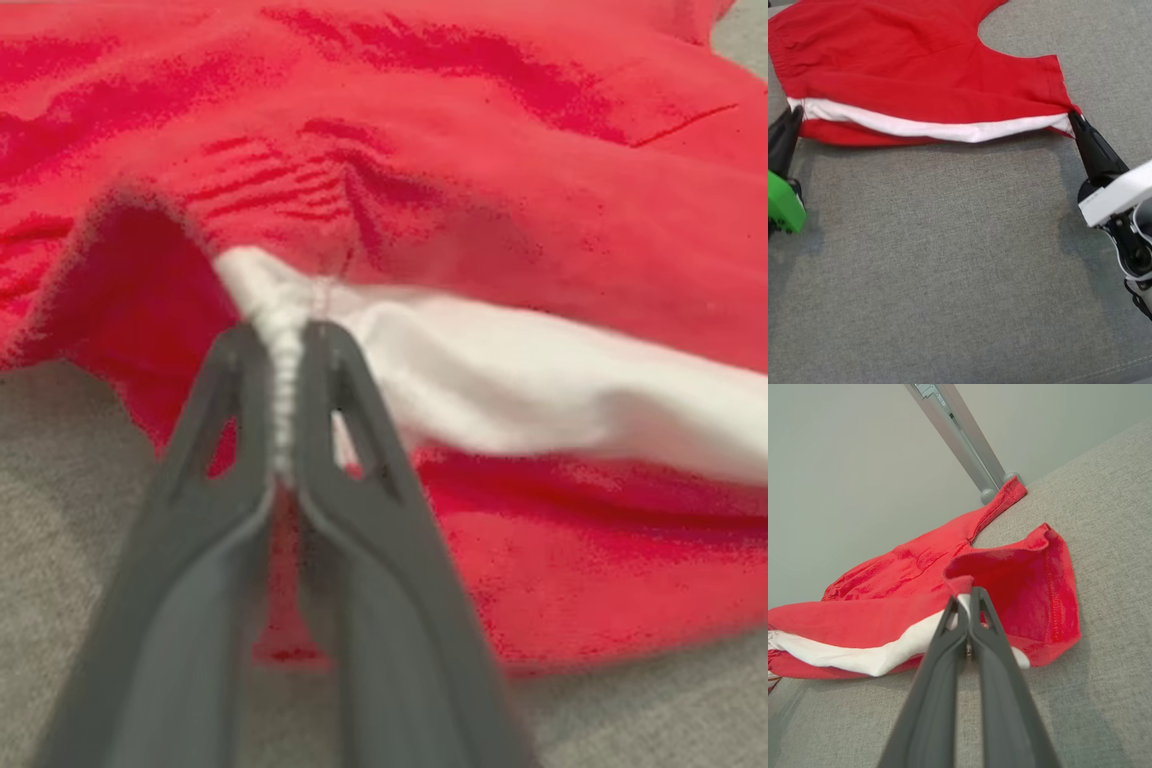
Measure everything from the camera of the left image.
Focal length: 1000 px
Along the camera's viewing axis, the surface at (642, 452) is 157 mm out.
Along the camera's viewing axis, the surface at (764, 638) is 183 mm out.
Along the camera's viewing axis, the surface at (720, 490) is 165 mm out.
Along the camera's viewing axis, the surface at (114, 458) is 168 mm out.
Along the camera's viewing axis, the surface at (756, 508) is 169 mm out.
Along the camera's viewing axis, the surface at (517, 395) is 144 mm out.
